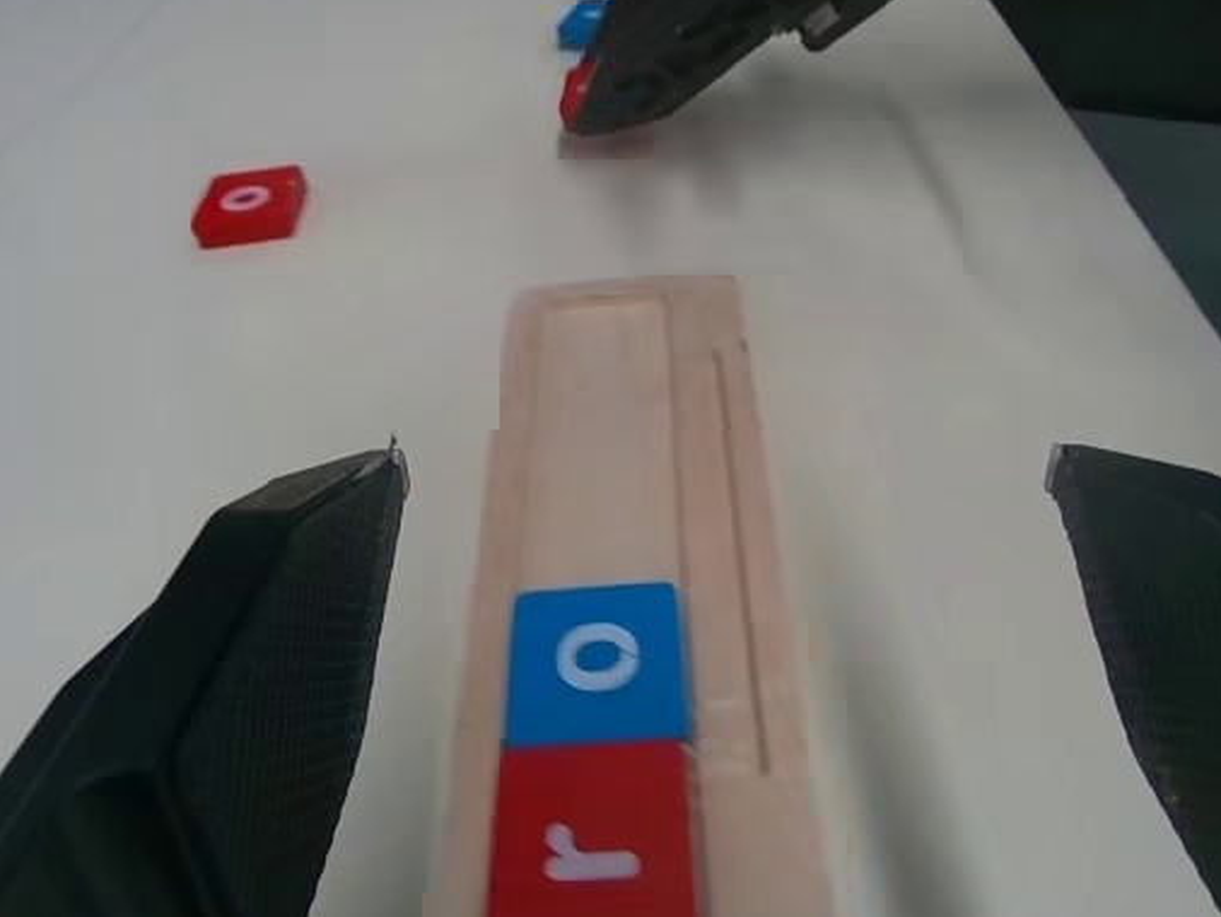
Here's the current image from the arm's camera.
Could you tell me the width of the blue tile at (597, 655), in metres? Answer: About 0.030 m across.
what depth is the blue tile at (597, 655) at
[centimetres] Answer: The depth is 16.6 cm.
